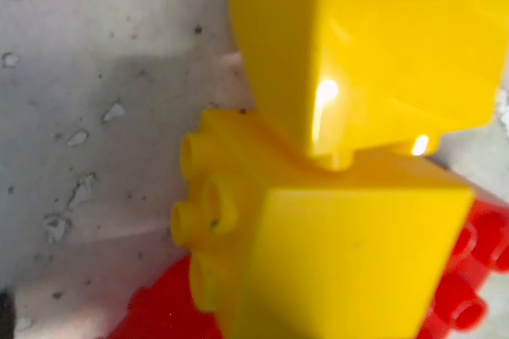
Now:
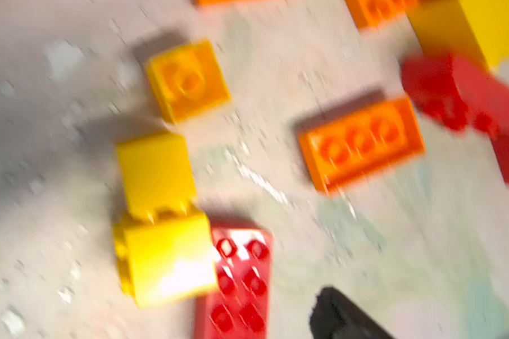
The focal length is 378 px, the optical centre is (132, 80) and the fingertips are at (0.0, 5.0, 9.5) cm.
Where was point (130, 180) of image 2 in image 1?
[319, 47]
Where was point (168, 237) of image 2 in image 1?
[367, 225]
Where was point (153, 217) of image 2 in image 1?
[342, 163]
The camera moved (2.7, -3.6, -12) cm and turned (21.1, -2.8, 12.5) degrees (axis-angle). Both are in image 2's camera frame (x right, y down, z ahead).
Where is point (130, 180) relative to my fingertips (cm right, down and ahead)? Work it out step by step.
Match in image 1: (319, 47)
Lens distortion: small
With the camera's turn undone = (319, 47) rotated by (-21.1, 2.8, -12.5) degrees = (349, 144)
Parallax in x = 349 - 130 = 219 px
Pixels from centre = 349 - 132 = 217 px
Depth = (focal length × move right - pixels from centre × move ahead) / parallax = (378 × 2.7 - 217 × (-12)) / 219 = (1020.6 - (-2604)) / 219 = 3624.6 / 219 = 16.6 cm
Right of the camera ≈ -0.1 cm
Down from the camera ≈ 4.1 cm
From the fingertips = (right, down, depth) - fingertips = (-0.1, 4.1, 16.6) - (0.0, 5.0, 9.5) = (-0.1, -0.9, 7.1) cm
Between the fingers? no
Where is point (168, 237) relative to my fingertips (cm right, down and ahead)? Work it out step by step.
Match in image 1: (367, 225)
Lens distortion: small
With the camera's turn undone = (367, 225) rotated by (-21.1, 2.8, -12.5) degrees = (502, 350)
Parallax in x = 502 - 168 = 334 px
Pixels from centre = 502 - 132 = 370 px
Depth = (focal length × move right - pixels from centre × move ahead) / parallax = (378 × 2.7 - 370 × (-12)) / 334 = (1020.6 - (-4440)) / 334 = 5460.6 / 334 = 16.3 cm
Right of the camera ≈ 1.6 cm
Down from the camera ≈ 6.3 cm
From the fingertips = (right, down, depth) - fingertips = (1.6, 6.3, 16.3) - (0.0, 5.0, 9.5) = (1.6, 1.3, 6.8) cm
Between the fingers? no
